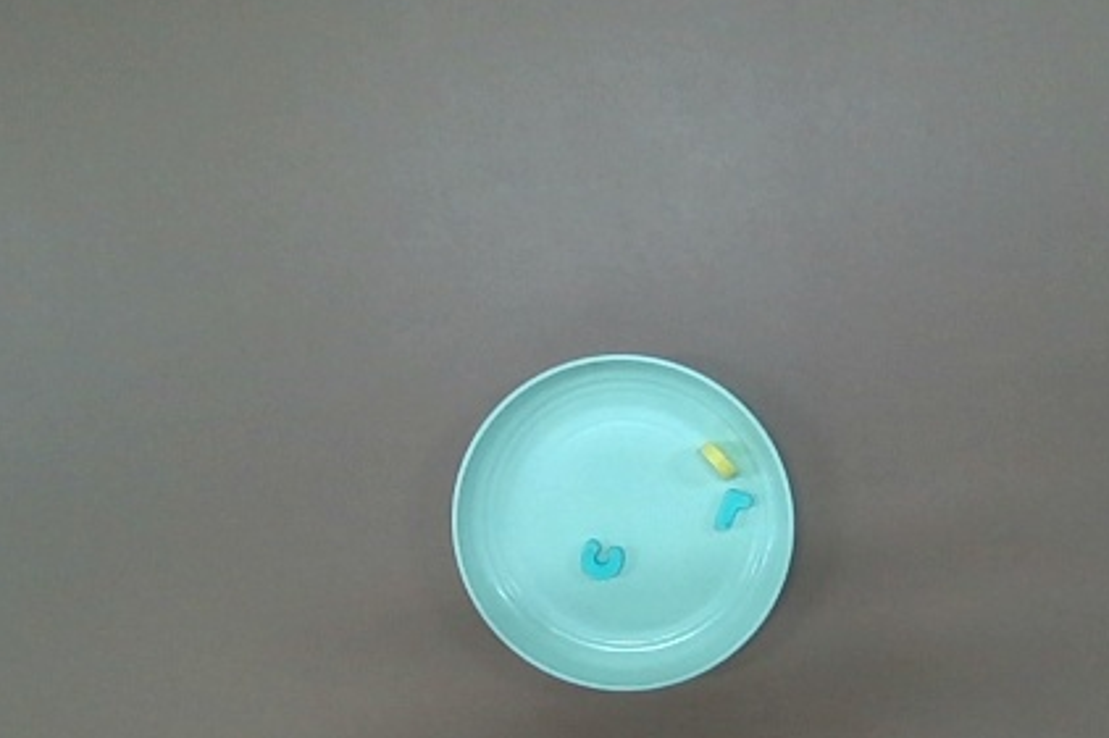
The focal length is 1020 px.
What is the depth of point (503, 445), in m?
0.593
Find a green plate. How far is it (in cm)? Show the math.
Location: (624, 563)
Opposite edges: (453, 522), (792, 522)
Size in the image = 792 − 453 = 339 px
True size ≈ 19.7 cm
Distance from the camera = focal length × true size ÷ size in the image = 1020 × 19.7 ÷ 339 = 59.3 cm
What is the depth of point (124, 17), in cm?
56.5
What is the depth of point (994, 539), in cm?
61.1
